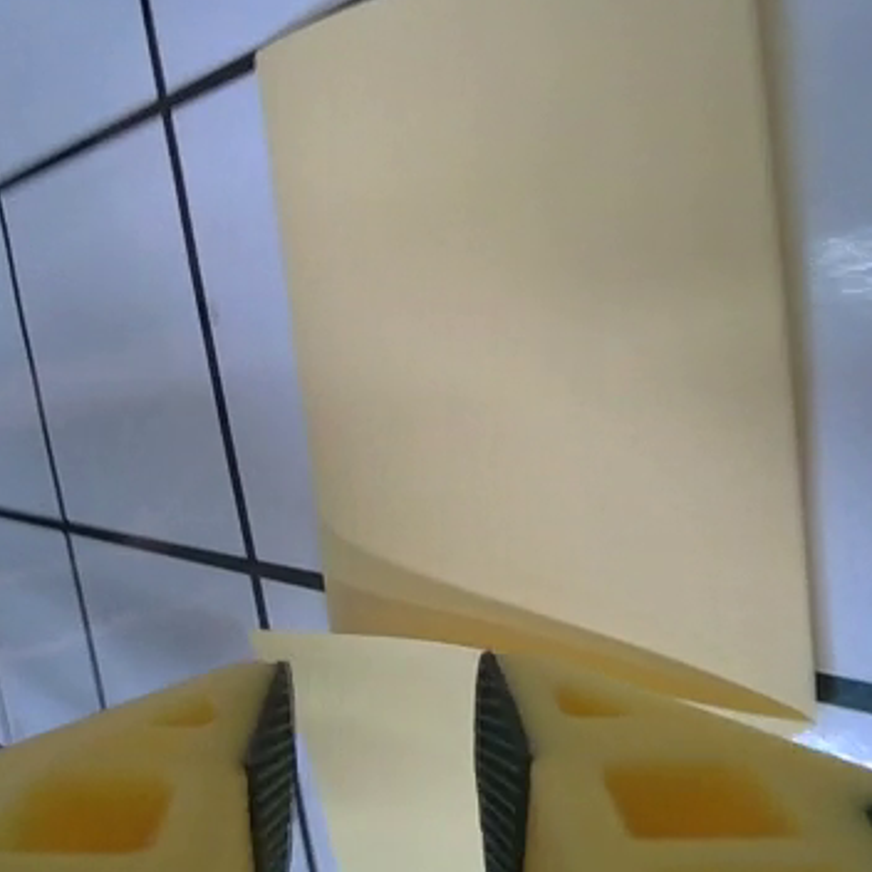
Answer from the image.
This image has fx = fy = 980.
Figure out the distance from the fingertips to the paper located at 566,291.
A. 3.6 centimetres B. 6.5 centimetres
B

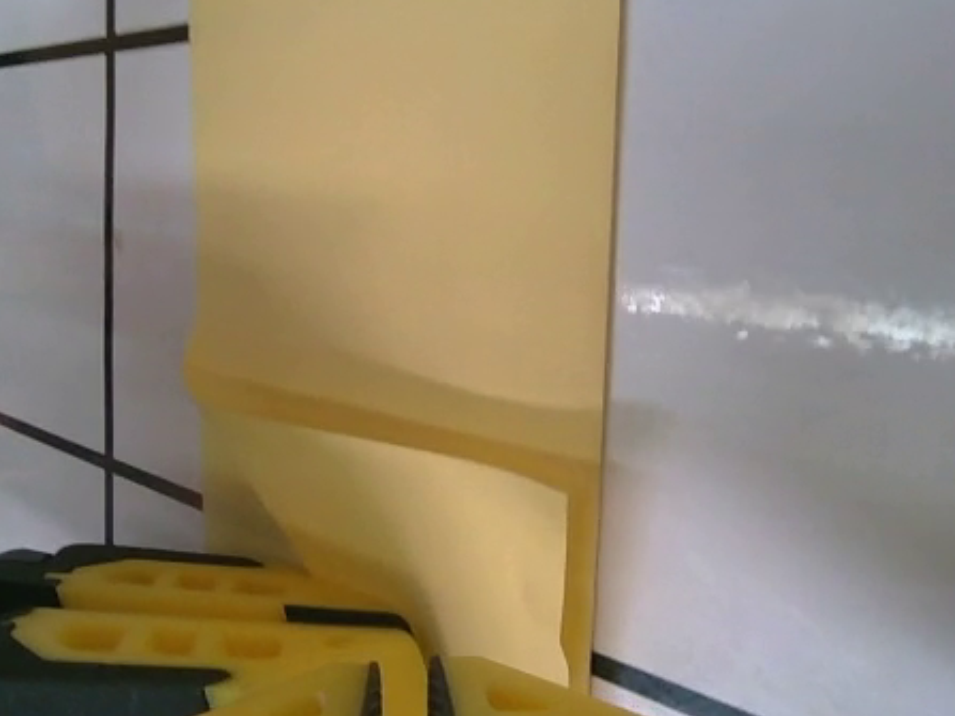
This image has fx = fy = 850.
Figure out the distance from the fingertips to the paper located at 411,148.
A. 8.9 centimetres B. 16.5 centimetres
A

